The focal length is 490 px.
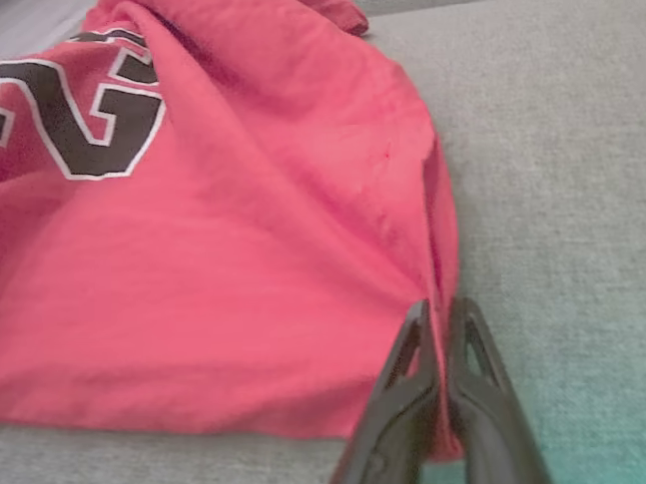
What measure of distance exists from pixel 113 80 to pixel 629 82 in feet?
0.682

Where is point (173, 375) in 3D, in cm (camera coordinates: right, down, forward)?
(-3.6, 3.4, 13.2)

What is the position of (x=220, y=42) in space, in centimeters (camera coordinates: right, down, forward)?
(-4.0, -8.0, 21.6)

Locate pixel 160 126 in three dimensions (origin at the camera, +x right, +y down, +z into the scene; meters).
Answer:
(-0.064, -0.047, 0.224)

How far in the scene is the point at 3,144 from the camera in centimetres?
21.3

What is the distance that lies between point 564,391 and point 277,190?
0.103 m

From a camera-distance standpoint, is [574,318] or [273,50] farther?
[273,50]

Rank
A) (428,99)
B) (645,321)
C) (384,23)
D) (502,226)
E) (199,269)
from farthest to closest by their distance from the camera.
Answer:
(384,23)
(428,99)
(199,269)
(502,226)
(645,321)

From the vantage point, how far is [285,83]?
200 millimetres

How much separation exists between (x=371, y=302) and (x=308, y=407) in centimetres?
3.0

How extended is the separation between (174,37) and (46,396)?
15.4cm

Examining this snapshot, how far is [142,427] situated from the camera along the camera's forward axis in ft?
0.429

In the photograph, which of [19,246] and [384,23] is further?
[384,23]

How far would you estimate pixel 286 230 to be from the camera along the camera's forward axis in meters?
0.153

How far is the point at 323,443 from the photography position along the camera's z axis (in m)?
0.111

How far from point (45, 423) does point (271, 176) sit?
9.1 cm

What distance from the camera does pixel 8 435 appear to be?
147 mm

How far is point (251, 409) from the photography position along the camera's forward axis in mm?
118

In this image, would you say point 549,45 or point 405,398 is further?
point 549,45

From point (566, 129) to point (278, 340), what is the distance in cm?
11.5

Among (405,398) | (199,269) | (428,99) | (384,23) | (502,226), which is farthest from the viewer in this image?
(384,23)

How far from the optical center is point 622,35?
0.625ft

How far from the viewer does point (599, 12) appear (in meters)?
0.213
